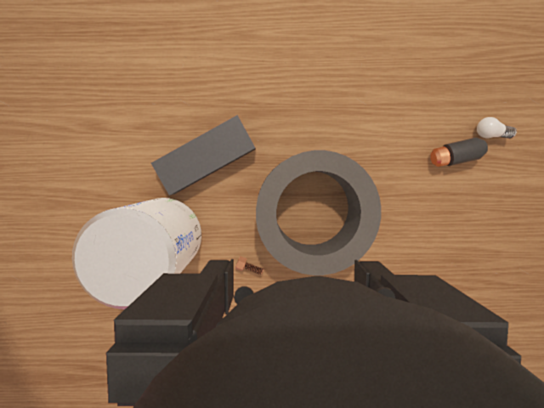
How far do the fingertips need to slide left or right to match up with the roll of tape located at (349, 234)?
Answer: right: 6.2 cm
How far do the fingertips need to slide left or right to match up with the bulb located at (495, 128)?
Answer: right: 20.4 cm
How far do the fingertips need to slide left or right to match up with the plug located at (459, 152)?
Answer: right: 16.9 cm
